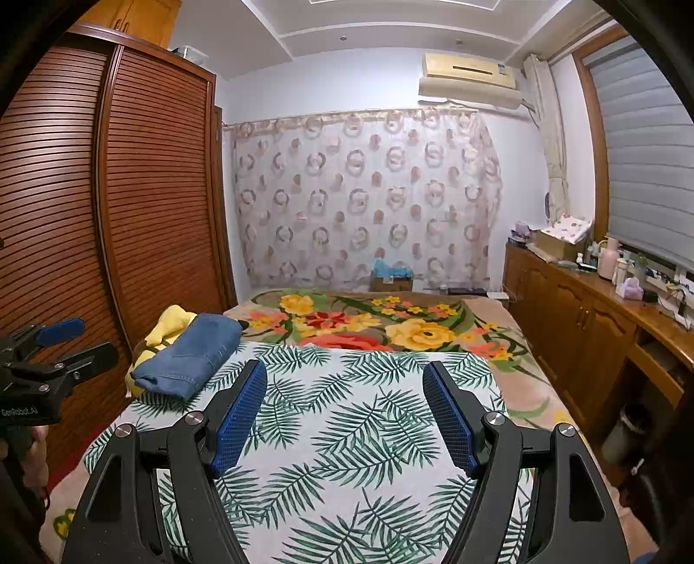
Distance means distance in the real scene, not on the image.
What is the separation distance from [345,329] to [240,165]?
173.5 cm

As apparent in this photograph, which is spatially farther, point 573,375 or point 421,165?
point 421,165

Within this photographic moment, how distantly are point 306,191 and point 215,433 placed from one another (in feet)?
7.223

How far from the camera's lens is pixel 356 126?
1843mm

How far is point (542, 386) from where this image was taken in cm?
78.7

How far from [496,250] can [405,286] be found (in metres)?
0.867

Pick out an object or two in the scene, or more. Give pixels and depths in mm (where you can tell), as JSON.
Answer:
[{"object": "palm-leaf cloth", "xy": [347, 434], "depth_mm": 401}, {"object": "slatted wooden wardrobe", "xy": [109, 195]}, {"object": "wooden counter", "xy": [607, 313]}, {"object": "cardboard box", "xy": [391, 283], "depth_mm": 2007}, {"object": "yellow cushion", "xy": [167, 323]}]

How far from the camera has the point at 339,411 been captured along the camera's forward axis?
0.450 m

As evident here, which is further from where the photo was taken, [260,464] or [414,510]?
[260,464]

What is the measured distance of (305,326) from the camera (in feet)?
4.186

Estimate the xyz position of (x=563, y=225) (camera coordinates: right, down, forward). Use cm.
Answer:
(155.0, -50.0, 144.3)

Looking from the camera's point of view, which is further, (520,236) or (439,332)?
(520,236)

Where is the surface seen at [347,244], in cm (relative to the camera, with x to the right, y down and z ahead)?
(2.6, -42.2, 220.3)

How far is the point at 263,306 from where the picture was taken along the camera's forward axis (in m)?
1.466

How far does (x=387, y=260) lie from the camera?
7.237ft

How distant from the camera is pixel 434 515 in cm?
25.1

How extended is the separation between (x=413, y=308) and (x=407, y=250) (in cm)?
84.4

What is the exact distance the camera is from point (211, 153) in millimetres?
1163
